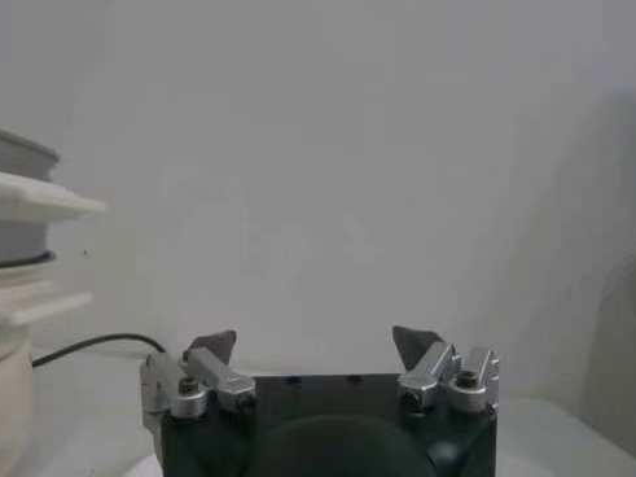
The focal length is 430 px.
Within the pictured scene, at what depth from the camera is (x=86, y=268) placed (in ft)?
1.74

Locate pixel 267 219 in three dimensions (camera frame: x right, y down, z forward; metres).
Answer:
(-0.065, -0.024, 0.541)

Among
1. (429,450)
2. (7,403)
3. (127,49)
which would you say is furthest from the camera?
(127,49)

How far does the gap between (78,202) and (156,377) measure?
126 mm

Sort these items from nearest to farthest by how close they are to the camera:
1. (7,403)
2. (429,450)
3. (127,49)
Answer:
(429,450) → (7,403) → (127,49)

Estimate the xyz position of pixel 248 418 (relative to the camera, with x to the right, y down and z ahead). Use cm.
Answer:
(-2.3, 5.8, 13.6)

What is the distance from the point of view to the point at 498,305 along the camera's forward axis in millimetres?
565

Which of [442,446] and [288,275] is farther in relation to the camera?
[288,275]

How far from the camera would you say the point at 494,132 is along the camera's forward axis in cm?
55.6

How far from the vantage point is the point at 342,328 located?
1.812 feet

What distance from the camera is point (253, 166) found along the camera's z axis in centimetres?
53.8

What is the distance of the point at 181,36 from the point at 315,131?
0.20 meters

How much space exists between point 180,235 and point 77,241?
13.1cm

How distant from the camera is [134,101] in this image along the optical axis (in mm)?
528

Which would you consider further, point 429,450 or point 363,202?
point 363,202

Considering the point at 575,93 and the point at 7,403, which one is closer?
the point at 7,403

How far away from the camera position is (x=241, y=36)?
1.747 feet

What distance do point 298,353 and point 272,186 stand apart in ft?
0.71

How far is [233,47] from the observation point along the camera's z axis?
532mm

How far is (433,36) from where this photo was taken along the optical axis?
1.793 ft

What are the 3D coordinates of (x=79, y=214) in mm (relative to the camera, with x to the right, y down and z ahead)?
(-138, -14, 242)

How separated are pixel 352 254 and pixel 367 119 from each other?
6.75 inches

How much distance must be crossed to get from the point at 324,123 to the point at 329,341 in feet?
0.91
